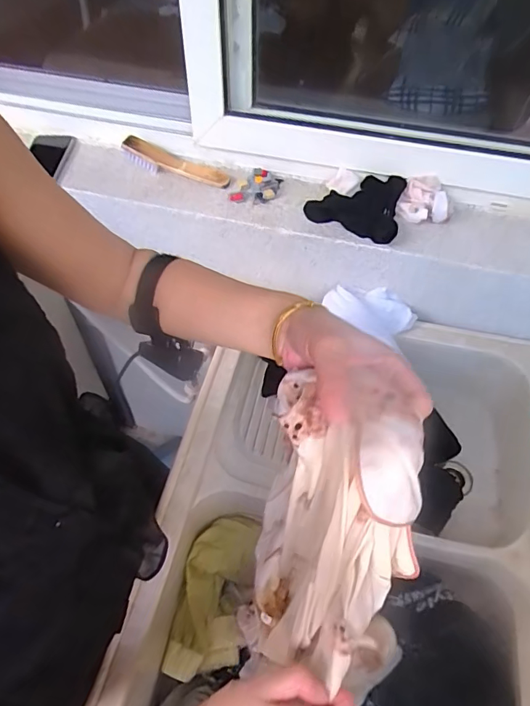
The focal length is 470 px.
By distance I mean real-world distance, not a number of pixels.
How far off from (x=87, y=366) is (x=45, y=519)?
2.551 feet

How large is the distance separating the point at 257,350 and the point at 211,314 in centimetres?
5.4

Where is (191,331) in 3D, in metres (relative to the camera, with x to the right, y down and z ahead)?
(-0.067, -0.019, 0.427)

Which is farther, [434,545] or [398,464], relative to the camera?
[434,545]

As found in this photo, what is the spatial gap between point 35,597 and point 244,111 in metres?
0.76

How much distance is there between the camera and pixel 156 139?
86.9cm

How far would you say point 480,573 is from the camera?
0.69 metres

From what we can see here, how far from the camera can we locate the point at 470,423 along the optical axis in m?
0.80

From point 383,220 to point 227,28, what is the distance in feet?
1.24

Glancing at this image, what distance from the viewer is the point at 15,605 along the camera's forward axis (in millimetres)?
300

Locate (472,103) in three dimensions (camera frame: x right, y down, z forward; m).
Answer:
(0.746, -0.894, 1.674)

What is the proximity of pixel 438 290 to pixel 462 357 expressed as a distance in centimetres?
12.5

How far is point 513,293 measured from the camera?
755 millimetres

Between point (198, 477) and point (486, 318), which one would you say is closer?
point (198, 477)

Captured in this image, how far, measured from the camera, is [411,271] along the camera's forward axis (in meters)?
0.78

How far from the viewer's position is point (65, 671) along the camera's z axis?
0.43 meters

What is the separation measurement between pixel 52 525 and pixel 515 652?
64.2 centimetres

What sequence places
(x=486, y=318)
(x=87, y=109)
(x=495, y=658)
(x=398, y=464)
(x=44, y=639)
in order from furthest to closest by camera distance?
(x=87, y=109) > (x=486, y=318) > (x=495, y=658) > (x=44, y=639) > (x=398, y=464)

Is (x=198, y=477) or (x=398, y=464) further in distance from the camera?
(x=198, y=477)

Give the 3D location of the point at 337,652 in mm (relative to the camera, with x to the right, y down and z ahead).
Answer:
(55, 229, 357)

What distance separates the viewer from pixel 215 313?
1.327 feet

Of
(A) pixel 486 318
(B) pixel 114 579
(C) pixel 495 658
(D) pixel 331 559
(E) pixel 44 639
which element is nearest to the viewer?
(D) pixel 331 559

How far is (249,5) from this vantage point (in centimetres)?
69.9
